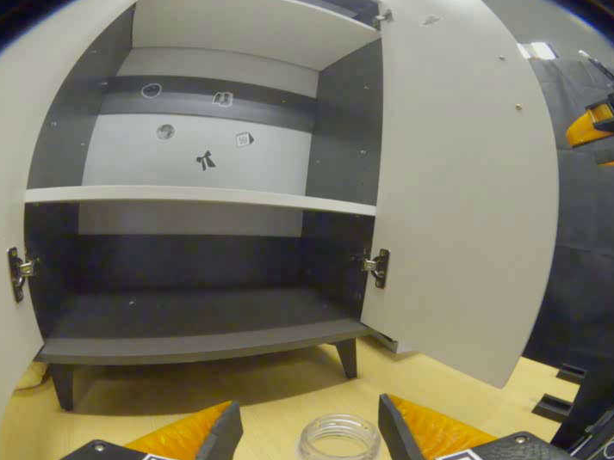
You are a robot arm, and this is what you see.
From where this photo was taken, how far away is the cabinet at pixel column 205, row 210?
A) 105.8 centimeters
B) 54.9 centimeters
B
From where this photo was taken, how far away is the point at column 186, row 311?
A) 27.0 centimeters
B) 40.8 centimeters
B
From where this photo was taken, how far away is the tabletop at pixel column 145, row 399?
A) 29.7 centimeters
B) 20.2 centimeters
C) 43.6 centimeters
A
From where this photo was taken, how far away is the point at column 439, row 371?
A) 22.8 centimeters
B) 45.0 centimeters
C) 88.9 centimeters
B
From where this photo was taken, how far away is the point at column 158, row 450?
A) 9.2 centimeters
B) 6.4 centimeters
B
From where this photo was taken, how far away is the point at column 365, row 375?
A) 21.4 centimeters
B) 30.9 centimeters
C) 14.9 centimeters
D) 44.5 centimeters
D
